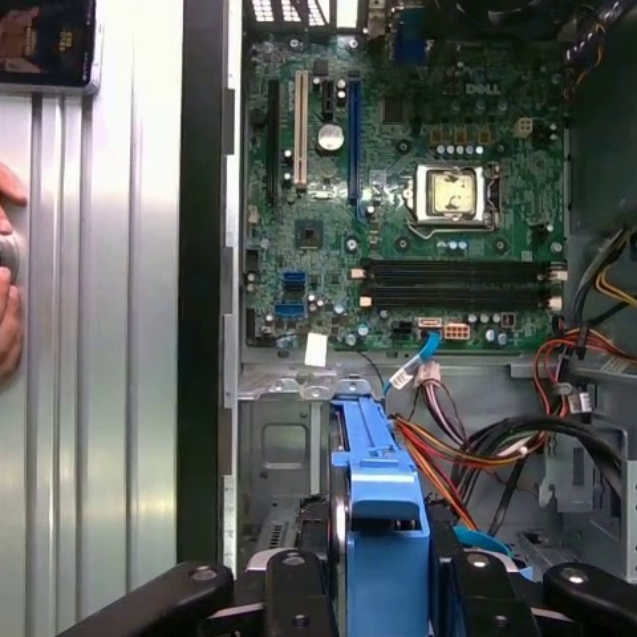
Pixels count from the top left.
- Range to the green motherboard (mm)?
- 407 mm
